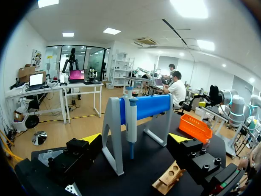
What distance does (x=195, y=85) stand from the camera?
13.311ft

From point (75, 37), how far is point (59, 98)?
3.42 metres

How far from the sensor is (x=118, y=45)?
4.33 m

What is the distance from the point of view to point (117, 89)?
429.9 cm

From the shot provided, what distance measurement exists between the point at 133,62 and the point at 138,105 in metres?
5.06

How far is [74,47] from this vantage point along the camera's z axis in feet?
13.08

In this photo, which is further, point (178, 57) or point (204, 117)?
point (178, 57)

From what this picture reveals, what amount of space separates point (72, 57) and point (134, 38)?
2.87 meters

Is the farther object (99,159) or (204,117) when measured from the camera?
(204,117)

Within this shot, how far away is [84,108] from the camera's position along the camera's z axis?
7.002 ft

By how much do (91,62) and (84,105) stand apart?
3887 millimetres

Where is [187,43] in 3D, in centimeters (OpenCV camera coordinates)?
(211.1, -210.1, 239.4)

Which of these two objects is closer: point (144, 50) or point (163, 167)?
point (163, 167)

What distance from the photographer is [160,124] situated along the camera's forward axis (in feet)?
2.01

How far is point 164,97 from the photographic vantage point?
346 mm

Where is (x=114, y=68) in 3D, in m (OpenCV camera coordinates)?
(-0.794, -1.488, 4.265)

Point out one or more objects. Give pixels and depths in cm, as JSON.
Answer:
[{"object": "pipette", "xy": [132, 123], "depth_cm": 21.4}]

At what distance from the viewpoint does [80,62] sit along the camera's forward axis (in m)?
4.58
